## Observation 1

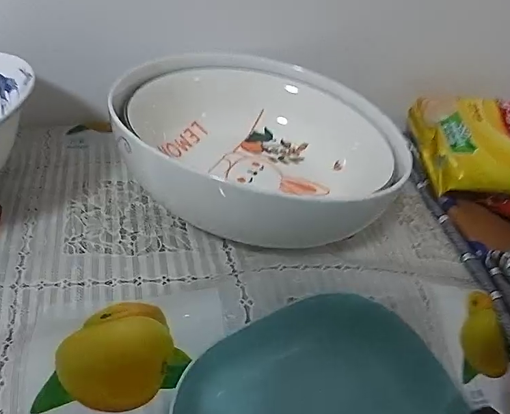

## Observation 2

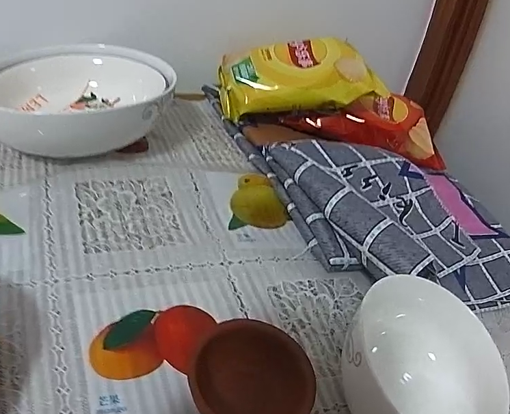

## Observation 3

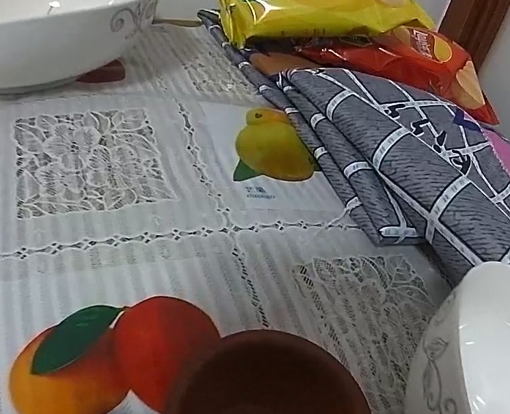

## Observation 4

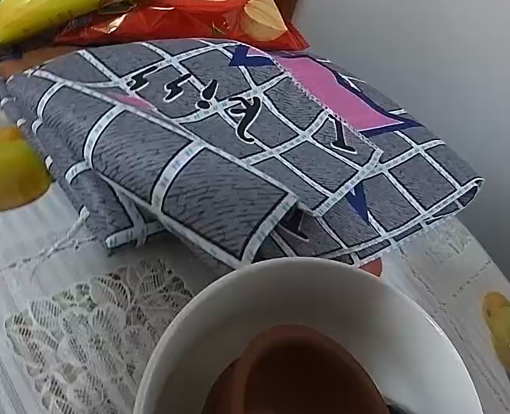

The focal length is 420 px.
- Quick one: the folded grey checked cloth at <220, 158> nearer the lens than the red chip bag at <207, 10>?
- yes
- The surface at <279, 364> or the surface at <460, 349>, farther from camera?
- My answer is the surface at <460, 349>.
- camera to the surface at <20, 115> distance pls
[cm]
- The camera is 21.5 cm from the surface at <20, 115>.
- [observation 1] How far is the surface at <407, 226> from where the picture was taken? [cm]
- Approximately 32.5 cm.
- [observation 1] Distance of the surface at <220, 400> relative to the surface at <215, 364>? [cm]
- They're about 1.7 cm apart.
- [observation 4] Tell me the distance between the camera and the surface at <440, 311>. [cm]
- Roughly 23.9 cm.
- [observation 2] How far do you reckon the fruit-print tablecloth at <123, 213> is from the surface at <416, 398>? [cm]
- Straight line: 26.0 cm.
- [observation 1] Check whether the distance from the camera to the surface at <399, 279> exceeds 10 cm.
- yes
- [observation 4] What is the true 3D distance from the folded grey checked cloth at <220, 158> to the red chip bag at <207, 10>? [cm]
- roughly 21.7 cm
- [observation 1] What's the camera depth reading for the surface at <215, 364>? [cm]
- Roughly 17.1 cm.
